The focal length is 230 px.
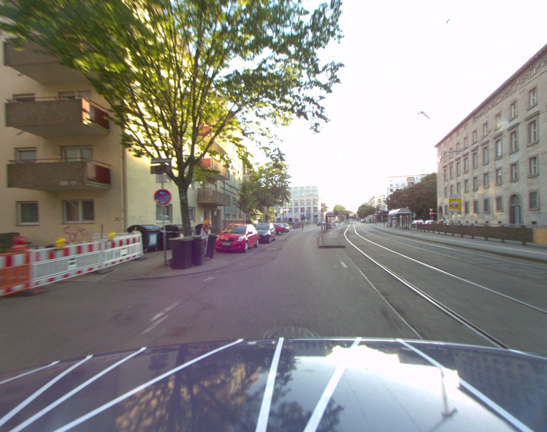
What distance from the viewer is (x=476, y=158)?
132 ft

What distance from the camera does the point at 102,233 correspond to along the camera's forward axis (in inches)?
467

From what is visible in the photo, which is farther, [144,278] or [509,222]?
[509,222]

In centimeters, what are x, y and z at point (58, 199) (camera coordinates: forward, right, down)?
(1218, -1096, -82)

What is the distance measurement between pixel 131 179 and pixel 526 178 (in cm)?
4249

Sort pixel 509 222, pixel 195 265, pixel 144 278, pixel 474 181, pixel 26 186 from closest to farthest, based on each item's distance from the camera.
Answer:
pixel 144 278 → pixel 195 265 → pixel 26 186 → pixel 509 222 → pixel 474 181

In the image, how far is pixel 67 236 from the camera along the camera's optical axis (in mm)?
12114

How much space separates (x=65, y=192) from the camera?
1196cm

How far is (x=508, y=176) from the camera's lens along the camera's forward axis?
3120 cm

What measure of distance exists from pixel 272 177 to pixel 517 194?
32.8 m

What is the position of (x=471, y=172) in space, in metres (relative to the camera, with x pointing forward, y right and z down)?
(41.17, 36.59, -8.02)

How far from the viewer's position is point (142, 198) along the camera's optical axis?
13.0 m

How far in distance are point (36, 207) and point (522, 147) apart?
48.7m

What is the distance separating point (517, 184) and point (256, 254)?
3811 cm

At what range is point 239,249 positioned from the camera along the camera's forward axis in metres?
11.7

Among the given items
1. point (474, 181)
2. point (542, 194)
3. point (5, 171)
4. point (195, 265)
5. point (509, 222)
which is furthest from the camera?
point (474, 181)

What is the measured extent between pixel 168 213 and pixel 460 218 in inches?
2136

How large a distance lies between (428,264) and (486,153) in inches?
1701

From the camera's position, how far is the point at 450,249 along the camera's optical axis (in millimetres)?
12009

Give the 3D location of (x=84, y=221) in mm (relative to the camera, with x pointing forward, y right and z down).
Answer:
(12241, -9748, 326)

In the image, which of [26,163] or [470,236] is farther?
[470,236]

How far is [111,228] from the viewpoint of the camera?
11.9 metres
